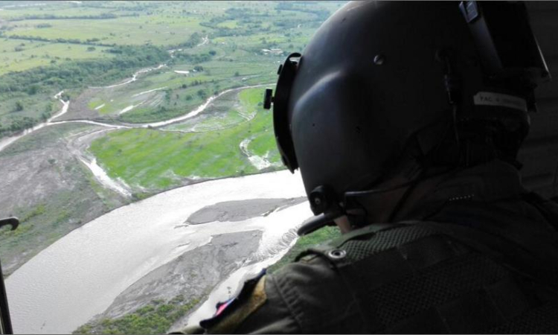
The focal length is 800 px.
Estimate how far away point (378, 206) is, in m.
0.946
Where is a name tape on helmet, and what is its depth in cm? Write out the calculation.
Location: (500, 100)
Opposite edges: (472, 97), (526, 104)
Apparent size = √((526 - 472)² + (104 - 97)²) = 54 px
Real size ≈ 6.3 cm
Depth = focal length · real size / apparent size = 800 · 6.3 / 54 = 93.3 cm
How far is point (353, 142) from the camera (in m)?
0.952
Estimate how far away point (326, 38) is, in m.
1.029
